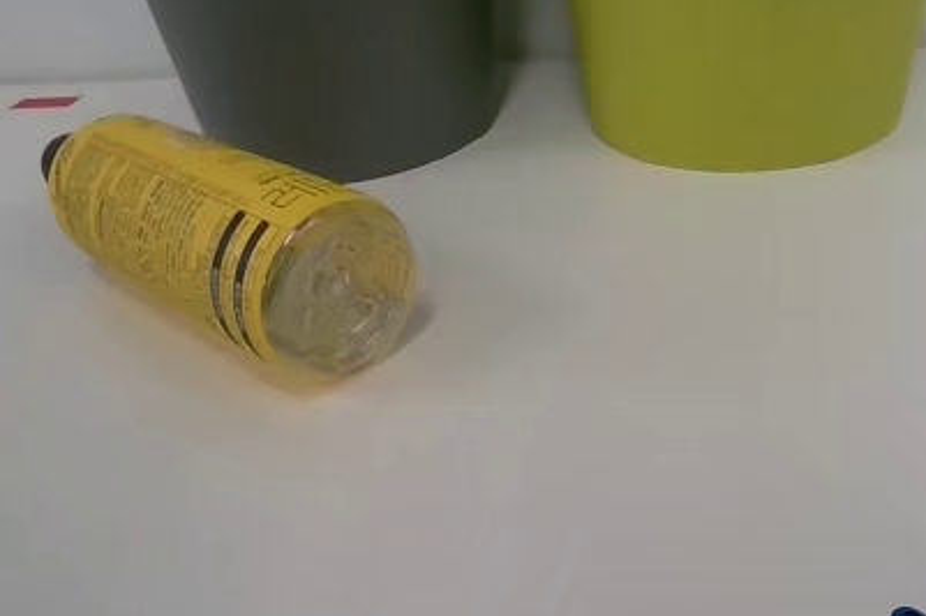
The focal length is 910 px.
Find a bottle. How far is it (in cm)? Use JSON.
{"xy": [264, 259], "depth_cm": 26.8}
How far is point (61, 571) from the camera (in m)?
0.249
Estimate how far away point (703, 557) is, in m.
0.233
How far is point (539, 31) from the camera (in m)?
0.546
